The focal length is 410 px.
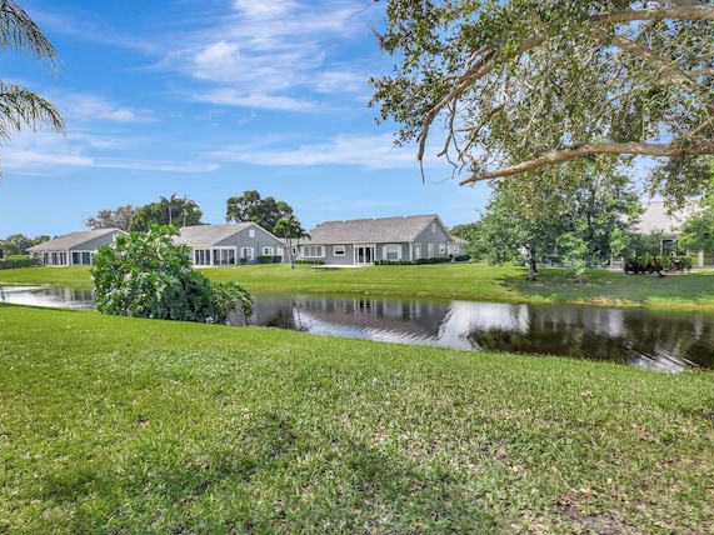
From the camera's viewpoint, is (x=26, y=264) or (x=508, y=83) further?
(x=26, y=264)

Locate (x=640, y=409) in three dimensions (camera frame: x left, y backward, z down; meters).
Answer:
(-3.68, -5.36, 1.84)

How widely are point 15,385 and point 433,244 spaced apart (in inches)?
1624

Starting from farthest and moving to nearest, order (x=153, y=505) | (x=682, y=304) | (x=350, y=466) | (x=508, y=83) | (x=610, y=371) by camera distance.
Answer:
(x=682, y=304), (x=610, y=371), (x=508, y=83), (x=350, y=466), (x=153, y=505)

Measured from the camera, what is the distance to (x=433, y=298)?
23.7m

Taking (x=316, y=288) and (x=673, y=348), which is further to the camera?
(x=316, y=288)

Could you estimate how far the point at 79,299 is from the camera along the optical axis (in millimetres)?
23399

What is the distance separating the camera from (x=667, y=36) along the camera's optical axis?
6433mm

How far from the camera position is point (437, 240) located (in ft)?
148

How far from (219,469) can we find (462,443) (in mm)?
2412

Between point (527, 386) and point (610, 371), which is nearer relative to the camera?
point (527, 386)

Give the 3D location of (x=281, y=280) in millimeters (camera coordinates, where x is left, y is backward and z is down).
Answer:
(5956, -32356, 1045)

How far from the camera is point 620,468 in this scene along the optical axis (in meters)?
3.84

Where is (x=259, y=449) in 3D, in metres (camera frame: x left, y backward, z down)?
(0.97, -4.03, 1.80)

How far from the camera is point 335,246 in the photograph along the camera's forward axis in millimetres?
46471

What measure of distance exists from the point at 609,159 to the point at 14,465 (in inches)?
394

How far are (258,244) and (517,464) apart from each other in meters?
49.1

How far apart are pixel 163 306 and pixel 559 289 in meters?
20.6

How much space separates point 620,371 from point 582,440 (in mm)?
4596

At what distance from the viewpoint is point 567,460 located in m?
3.94

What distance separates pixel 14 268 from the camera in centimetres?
5126

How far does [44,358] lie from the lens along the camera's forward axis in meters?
6.65

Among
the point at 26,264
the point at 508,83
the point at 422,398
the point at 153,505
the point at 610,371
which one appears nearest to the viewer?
the point at 153,505
